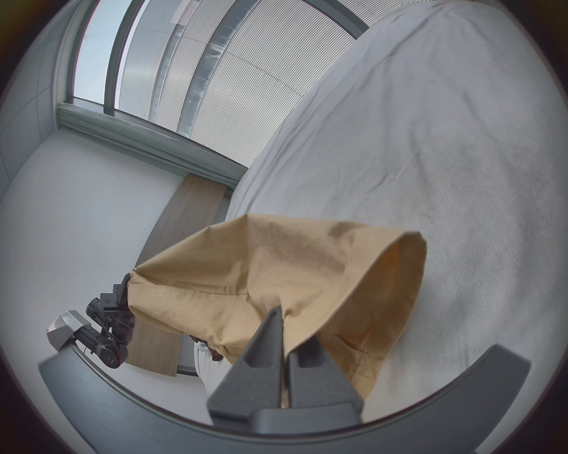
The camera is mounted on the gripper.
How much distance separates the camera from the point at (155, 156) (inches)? 41.0 in
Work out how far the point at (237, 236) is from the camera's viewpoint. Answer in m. 0.210 m
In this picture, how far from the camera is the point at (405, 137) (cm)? 14.1 cm
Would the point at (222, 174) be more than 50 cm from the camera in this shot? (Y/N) Y
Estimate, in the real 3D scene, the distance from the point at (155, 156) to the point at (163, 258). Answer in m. 1.443 m
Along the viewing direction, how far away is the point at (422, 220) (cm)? 10.9 cm
